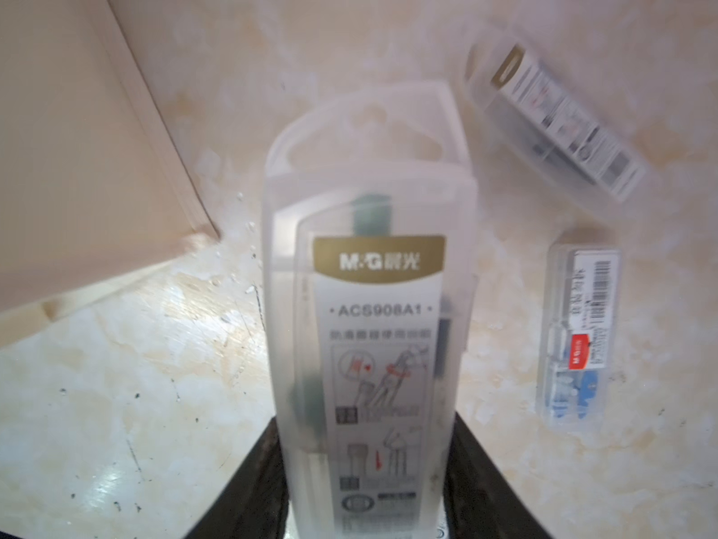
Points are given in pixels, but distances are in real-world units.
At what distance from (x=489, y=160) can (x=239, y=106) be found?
0.156 metres

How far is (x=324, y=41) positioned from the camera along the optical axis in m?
0.173

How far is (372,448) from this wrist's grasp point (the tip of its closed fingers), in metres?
0.024

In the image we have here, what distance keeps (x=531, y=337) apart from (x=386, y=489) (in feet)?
0.586

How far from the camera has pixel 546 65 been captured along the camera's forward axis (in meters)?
0.178

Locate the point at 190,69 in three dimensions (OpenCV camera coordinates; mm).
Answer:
(-97, -107, 173)

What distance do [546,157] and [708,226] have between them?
0.440ft

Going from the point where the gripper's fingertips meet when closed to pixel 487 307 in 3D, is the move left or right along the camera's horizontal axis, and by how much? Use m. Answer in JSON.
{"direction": "right", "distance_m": 0.086}

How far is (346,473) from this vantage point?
0.076 meters

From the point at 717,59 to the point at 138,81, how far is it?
35.7cm

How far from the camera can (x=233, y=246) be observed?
194mm

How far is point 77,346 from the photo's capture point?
205 millimetres

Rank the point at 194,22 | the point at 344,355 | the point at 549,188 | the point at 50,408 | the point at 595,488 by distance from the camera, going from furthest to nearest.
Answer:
the point at 595,488, the point at 50,408, the point at 549,188, the point at 194,22, the point at 344,355

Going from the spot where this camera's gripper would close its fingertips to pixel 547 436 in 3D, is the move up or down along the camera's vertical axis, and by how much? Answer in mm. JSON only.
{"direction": "down", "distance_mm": 71}

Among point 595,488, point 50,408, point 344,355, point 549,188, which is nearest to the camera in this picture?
point 344,355

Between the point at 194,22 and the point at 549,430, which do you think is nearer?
the point at 194,22

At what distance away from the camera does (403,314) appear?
62mm

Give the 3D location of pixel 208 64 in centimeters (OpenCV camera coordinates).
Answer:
(-8.6, -11.0, 17.3)

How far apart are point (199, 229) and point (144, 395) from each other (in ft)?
0.381

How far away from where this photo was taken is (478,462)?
0.074 m

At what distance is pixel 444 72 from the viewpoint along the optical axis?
177 millimetres

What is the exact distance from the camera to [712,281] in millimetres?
211

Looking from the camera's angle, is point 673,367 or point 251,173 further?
point 673,367

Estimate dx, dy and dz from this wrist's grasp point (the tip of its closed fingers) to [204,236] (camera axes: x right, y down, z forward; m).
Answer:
(-0.100, -0.068, 0.095)

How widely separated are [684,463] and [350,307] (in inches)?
13.66

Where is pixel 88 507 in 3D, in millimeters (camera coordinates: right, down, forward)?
(-195, 160, 229)

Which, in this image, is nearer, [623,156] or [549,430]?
[623,156]
